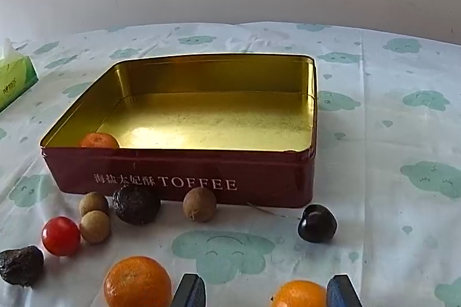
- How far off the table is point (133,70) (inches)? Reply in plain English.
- It's 1.4 inches up.
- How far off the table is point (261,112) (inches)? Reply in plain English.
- Its height is 0.0 inches.
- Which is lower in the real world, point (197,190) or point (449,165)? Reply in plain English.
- Point (449,165) is lower.
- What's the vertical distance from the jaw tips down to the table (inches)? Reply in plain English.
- The tips are 3.0 inches up.
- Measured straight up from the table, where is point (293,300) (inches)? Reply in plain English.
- Its height is 1.1 inches.
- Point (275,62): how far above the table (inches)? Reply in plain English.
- It's 1.5 inches up.
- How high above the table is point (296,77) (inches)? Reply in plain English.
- It's 0.9 inches up.
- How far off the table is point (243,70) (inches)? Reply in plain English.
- Its height is 1.1 inches.
